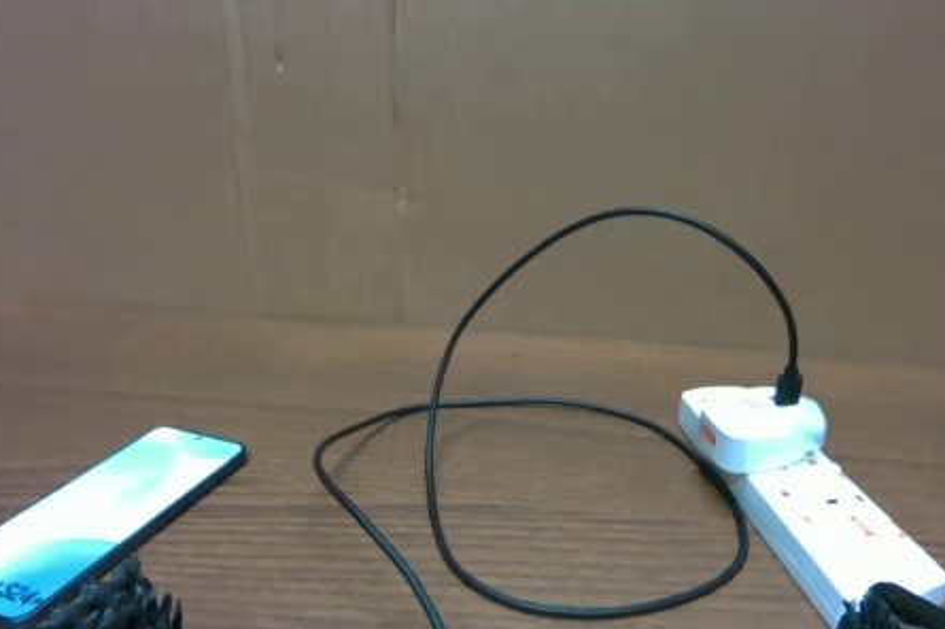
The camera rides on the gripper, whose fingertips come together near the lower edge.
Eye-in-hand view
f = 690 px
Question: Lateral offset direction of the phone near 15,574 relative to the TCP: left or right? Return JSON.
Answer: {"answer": "left"}

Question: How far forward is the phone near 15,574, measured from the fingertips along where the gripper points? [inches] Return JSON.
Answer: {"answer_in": 7.4}

